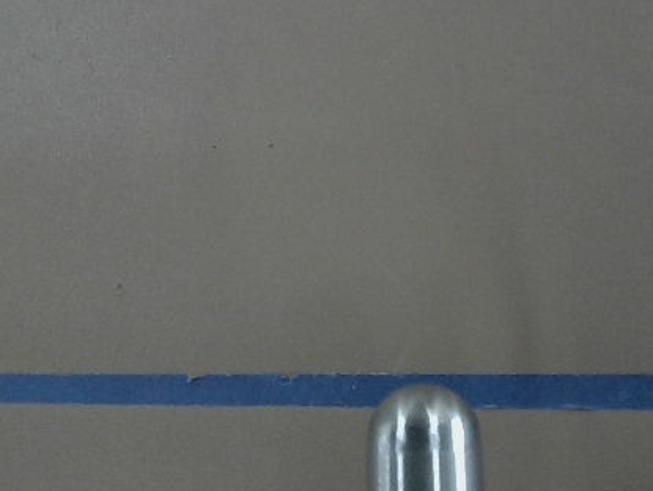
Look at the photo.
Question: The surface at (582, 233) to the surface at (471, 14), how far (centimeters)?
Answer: 8.3 centimetres

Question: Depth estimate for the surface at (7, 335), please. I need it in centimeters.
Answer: 26.7 centimetres

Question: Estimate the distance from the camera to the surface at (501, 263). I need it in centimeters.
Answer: 22.0 centimetres

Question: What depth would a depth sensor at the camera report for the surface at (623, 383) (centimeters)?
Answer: 20.3 centimetres

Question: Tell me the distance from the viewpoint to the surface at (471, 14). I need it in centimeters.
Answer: 24.0 centimetres

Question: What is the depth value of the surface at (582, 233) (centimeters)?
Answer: 21.4 centimetres

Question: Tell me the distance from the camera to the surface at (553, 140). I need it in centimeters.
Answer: 22.3 centimetres

